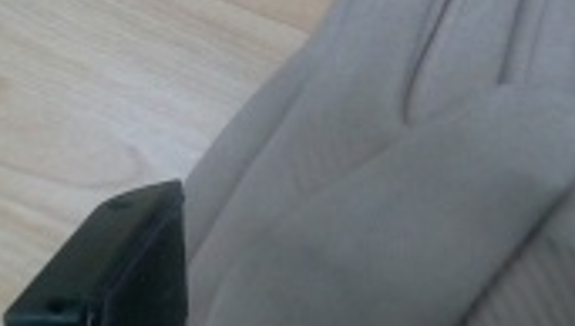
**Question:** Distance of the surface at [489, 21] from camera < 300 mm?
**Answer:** yes

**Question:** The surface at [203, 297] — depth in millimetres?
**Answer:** 129 mm

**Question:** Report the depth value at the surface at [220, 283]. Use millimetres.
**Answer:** 128 mm

